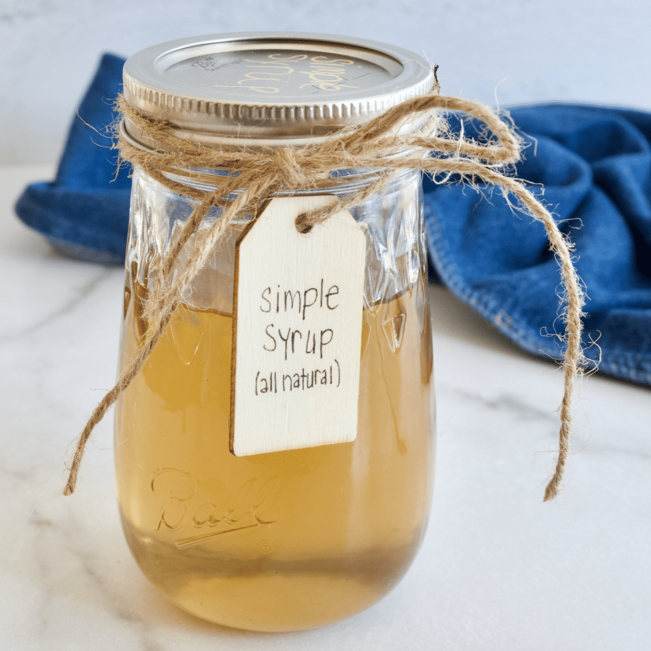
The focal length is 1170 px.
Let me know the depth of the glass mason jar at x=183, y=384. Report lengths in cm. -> 29.0 centimetres
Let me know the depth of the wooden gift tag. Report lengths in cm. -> 27.0 centimetres
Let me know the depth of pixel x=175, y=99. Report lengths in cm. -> 25.7 centimetres
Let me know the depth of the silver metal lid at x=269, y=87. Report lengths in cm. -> 27.1 centimetres
